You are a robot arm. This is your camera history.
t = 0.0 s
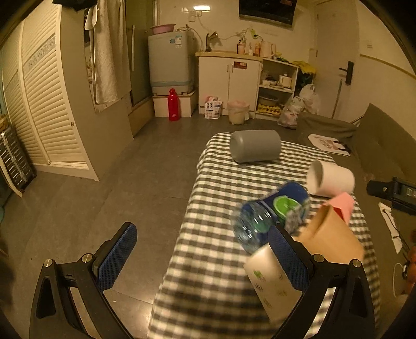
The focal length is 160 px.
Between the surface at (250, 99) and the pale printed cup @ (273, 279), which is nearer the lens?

The pale printed cup @ (273, 279).

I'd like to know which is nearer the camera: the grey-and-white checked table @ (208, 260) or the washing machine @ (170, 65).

The grey-and-white checked table.

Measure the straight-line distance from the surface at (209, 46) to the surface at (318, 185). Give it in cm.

~214.4 cm.

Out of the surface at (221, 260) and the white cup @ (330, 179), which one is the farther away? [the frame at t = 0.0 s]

The white cup @ (330, 179).

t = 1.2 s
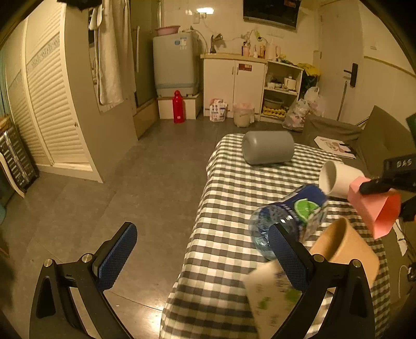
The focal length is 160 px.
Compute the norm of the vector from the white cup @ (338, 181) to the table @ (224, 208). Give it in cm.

~21.6 cm.

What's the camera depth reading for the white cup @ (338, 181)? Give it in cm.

~20.9 cm.

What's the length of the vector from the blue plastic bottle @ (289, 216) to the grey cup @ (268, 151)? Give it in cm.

~17.2 cm.

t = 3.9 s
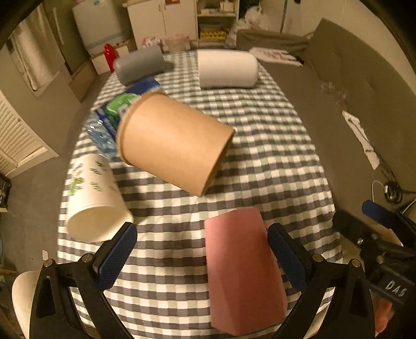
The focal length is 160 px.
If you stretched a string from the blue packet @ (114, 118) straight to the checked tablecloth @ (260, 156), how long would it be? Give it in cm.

~18.1 cm.

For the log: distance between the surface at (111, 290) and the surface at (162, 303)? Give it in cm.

~6.1 cm.

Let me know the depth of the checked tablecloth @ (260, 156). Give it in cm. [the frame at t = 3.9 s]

~19.0 cm.

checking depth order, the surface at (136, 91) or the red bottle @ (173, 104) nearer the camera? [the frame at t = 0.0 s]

The surface at (136, 91).

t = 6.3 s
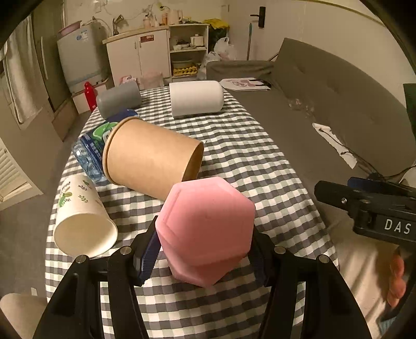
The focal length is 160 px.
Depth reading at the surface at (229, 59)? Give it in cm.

~152.1 cm.

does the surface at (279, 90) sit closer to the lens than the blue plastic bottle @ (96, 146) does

No.

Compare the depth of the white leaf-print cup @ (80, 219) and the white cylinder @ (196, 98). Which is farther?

The white cylinder.

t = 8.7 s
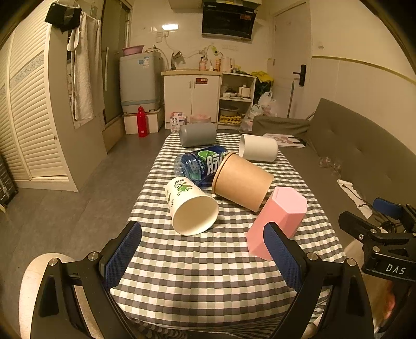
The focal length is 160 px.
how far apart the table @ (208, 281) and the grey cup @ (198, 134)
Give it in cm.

~38.4 cm.

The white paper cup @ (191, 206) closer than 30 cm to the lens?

Yes.

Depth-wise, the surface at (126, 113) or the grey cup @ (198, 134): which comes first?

The grey cup @ (198, 134).

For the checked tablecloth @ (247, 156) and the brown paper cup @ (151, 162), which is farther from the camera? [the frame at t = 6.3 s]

The checked tablecloth.

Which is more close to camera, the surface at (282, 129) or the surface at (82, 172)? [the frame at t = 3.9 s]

The surface at (82, 172).

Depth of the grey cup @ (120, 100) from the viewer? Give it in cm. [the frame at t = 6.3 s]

~29.3 cm.

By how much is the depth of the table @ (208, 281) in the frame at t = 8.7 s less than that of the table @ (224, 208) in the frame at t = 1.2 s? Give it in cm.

6.8 cm.

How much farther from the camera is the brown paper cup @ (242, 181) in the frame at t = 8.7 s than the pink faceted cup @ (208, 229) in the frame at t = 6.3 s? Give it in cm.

17.4 cm.

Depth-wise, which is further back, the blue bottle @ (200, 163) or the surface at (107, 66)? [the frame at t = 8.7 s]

The surface at (107, 66).

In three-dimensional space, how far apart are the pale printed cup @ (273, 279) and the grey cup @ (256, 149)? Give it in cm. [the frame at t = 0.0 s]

~24.6 cm.

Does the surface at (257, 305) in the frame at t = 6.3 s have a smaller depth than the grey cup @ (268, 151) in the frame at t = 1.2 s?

Yes.

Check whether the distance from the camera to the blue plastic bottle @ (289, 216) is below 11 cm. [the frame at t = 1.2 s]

No.

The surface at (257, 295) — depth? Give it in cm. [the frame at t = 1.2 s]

~13.7 cm.

